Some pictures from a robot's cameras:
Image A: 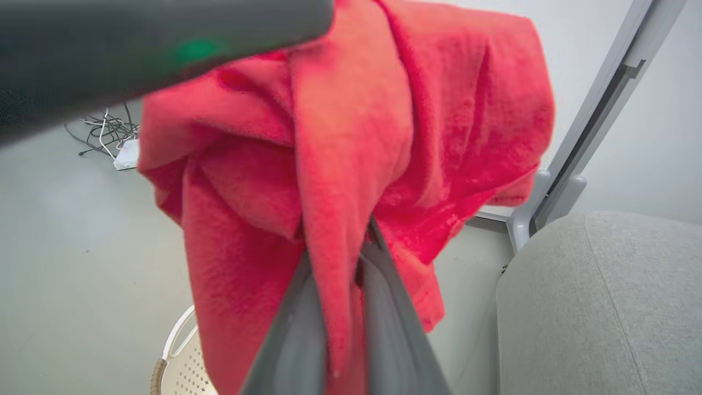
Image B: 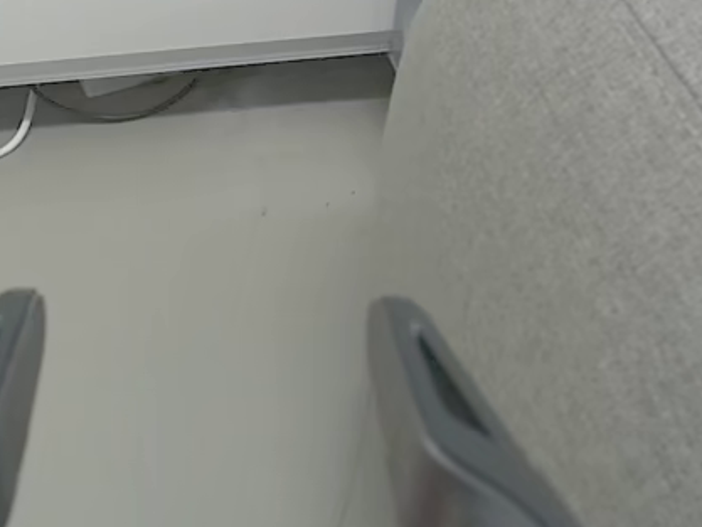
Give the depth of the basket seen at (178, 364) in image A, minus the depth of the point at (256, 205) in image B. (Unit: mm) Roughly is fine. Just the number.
-260
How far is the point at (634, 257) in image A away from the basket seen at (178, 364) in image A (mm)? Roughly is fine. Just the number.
640
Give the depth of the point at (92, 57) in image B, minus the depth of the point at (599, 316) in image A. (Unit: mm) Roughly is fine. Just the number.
393
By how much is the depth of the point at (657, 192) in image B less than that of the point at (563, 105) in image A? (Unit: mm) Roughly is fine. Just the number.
330
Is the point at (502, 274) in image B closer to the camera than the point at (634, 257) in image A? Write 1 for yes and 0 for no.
1
